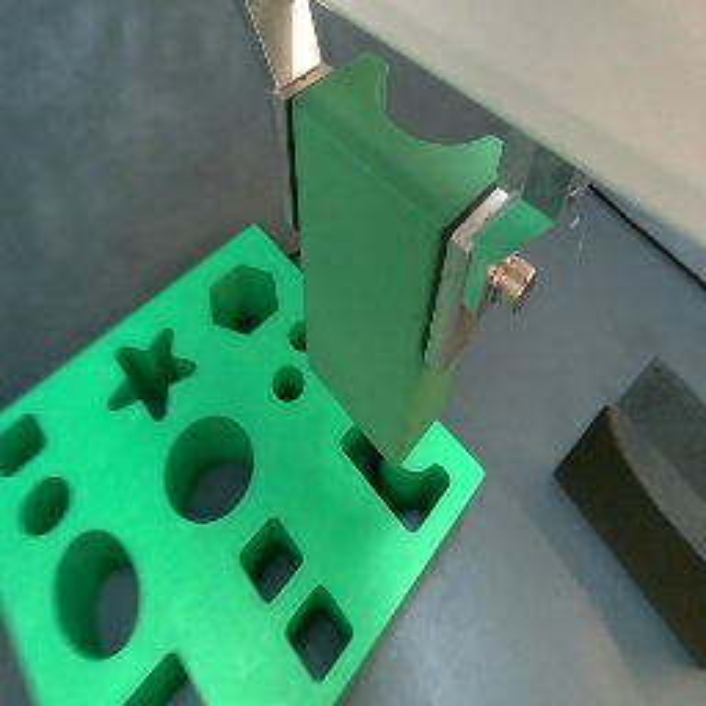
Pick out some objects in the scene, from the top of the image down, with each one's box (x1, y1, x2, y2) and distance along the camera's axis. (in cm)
green shape sorter board: [0, 226, 483, 706], 28.2 cm
black curved block: [557, 361, 706, 667], 25.4 cm

